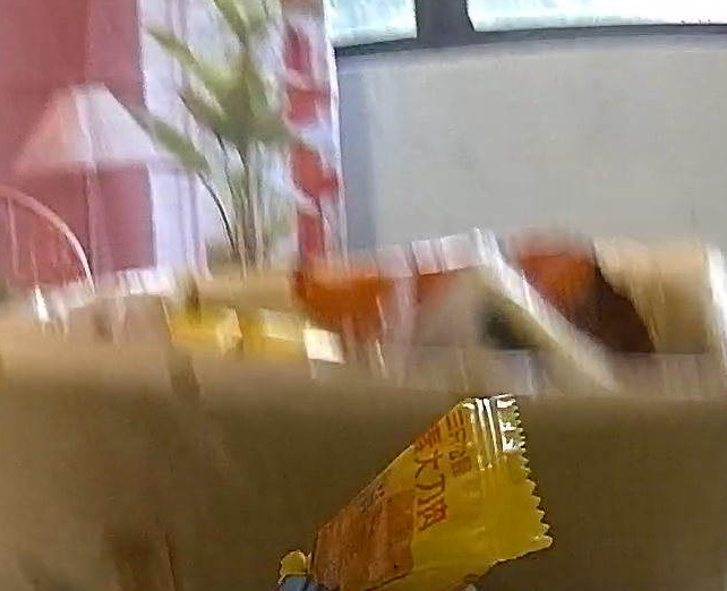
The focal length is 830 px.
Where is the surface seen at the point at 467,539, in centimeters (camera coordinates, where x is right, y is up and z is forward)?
(1.4, -3.2, 10.7)

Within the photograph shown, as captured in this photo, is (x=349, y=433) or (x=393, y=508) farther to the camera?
(x=349, y=433)

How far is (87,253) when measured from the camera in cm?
118.0

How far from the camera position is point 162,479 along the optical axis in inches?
9.85

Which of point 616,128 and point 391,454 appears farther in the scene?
point 616,128

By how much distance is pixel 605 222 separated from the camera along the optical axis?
1537 mm

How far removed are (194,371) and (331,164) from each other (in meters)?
1.27

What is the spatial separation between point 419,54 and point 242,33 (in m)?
0.46

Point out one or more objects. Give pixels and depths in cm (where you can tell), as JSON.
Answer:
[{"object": "yellow snack sachet", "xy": [434, 531], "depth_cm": 11.3}, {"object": "box", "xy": [355, 497]}]

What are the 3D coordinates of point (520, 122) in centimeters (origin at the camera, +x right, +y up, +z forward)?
(29.6, 33.2, 157.0)

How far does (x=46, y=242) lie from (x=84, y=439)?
0.95m

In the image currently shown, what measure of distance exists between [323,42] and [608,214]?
60.9 cm

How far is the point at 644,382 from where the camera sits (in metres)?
0.19

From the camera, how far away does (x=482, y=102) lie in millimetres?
1592

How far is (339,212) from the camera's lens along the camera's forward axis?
1.50 meters

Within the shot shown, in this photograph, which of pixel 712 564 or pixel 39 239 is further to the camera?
pixel 39 239

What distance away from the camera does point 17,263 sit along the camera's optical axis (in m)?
1.10

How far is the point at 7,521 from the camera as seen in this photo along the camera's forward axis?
289 millimetres
